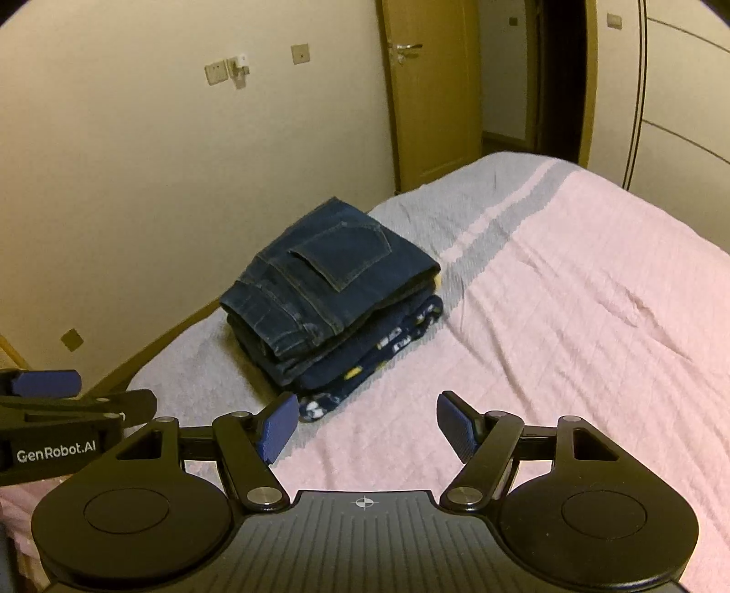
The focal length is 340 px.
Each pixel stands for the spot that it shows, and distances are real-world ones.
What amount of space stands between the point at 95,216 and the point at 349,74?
1.378 meters

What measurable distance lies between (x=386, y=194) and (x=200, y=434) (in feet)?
7.085

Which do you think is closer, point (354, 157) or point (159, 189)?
point (159, 189)

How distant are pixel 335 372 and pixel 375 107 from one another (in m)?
1.722

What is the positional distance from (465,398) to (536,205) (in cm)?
63.7

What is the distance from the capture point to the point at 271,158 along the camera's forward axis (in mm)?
1450

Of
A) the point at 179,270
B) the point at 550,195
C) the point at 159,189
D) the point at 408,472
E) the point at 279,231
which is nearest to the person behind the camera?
the point at 408,472

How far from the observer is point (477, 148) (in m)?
2.343

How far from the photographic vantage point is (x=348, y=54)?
1.376 meters

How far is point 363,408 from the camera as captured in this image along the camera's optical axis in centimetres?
48.4

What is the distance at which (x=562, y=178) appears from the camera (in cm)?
89.9

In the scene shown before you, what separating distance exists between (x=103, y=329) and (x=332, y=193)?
1.376 metres

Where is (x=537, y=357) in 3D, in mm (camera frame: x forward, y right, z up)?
(511, 297, -74)

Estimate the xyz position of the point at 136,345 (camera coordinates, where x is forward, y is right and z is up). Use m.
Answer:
(1.401, -1.078, -0.154)

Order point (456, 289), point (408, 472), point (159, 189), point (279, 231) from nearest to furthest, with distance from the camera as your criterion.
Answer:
point (408, 472) → point (456, 289) → point (159, 189) → point (279, 231)

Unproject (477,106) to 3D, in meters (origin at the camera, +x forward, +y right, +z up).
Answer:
(2.068, 0.867, 1.514)

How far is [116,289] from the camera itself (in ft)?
3.978

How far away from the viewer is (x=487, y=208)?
833 mm

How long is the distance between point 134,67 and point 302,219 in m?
1.076

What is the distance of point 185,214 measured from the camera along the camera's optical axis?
130.2 cm

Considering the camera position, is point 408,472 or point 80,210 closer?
point 408,472

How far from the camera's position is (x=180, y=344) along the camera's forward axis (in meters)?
0.601

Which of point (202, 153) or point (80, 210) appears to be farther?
point (202, 153)
